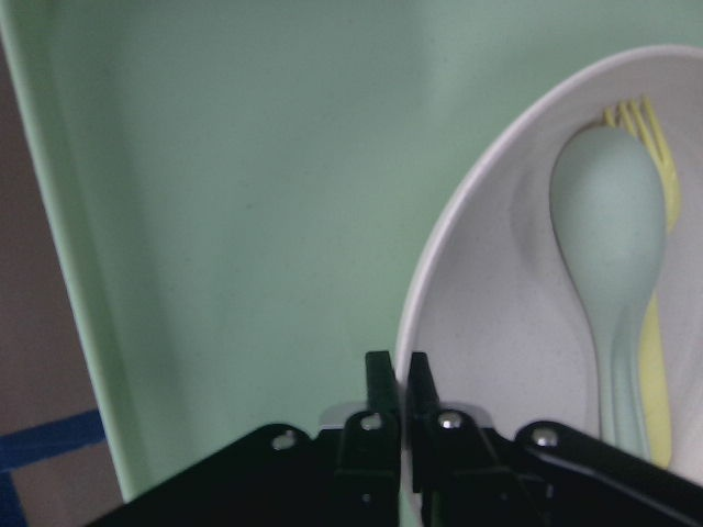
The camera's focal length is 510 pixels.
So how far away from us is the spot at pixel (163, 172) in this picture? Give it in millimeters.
151 millimeters
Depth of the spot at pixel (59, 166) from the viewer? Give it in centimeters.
14.0 centimeters
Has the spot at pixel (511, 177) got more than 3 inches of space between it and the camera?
Yes
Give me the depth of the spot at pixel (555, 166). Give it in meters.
0.181 meters
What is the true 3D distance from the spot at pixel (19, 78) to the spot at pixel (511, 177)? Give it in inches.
5.8 inches
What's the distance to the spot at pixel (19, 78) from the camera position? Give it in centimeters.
13.2 centimeters
